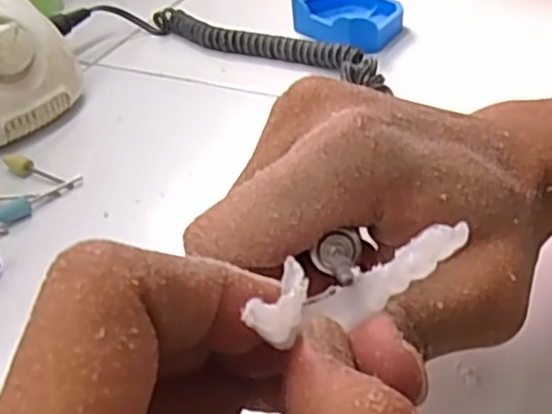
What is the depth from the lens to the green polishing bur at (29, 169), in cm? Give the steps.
Opposite edges: (4, 157), (63, 182)
Actual span parallel to the image plane ≈ 3.6 cm
Span in pixels = √((63 − 4)² + (182 − 157)²) = 64 px
Focal length ≈ 700 px
Distance from the camera = focal length × actual span ÷ span in pixels = 700 × 3.6 ÷ 64 = 39.4 cm
